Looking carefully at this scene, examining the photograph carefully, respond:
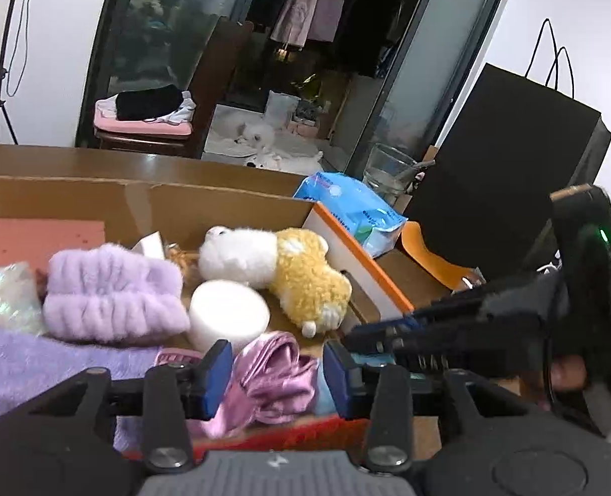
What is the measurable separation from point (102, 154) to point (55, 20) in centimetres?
127.7

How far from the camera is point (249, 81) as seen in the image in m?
3.15

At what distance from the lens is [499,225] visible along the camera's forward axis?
1.635ft

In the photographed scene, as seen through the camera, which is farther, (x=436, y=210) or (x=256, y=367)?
(x=436, y=210)

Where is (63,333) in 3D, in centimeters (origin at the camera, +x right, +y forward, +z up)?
(-14.2, 18.4, -5.0)

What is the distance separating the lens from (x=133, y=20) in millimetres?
1379

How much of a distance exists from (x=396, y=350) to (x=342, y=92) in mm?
3614

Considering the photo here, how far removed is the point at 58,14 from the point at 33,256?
152.7 cm

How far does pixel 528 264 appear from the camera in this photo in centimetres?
46.5

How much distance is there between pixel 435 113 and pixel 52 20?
2422 mm

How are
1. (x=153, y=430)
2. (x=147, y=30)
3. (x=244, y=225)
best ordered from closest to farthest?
(x=153, y=430) → (x=244, y=225) → (x=147, y=30)

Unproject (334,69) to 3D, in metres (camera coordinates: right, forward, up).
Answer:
(0.276, 3.112, 1.602)

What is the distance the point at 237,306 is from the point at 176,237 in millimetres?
107

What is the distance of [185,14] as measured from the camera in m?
1.49

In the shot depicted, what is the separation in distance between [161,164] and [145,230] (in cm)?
20.5

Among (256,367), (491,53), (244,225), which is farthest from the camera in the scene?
(491,53)

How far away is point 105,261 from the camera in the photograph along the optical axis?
0.21 m

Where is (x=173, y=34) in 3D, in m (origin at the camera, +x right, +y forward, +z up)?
(-0.623, 1.537, 1.048)

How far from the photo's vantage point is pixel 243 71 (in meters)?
3.06

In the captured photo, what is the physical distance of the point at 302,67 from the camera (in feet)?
10.34

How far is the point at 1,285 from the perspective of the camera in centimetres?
16.0

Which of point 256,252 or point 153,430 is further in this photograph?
point 256,252

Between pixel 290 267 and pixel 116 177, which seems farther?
pixel 116 177
